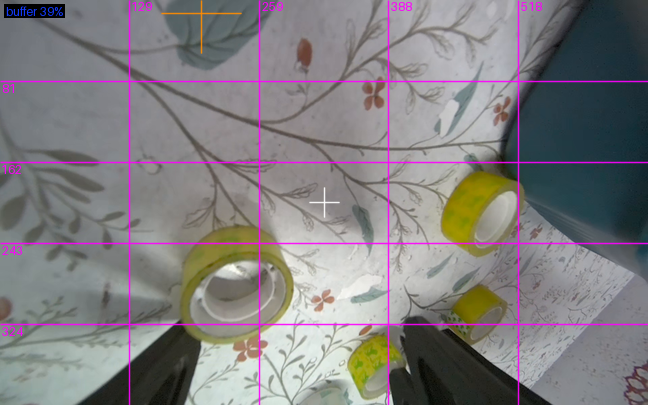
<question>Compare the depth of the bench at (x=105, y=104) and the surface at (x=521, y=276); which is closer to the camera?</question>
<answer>the bench at (x=105, y=104)</answer>
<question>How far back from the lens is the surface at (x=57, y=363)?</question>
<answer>8.6 cm</answer>
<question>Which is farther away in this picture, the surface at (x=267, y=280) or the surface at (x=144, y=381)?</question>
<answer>the surface at (x=267, y=280)</answer>
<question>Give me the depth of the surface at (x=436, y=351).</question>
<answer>7.7 cm</answer>
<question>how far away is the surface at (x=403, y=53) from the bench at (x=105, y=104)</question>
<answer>10.3 cm</answer>
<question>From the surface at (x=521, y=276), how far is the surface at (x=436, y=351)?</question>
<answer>22.7 cm</answer>
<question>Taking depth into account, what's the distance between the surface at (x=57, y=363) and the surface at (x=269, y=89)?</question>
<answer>12.5 cm</answer>
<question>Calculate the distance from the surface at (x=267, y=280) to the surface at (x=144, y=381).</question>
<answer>5.1 cm</answer>
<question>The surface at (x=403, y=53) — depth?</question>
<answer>9.1 cm</answer>
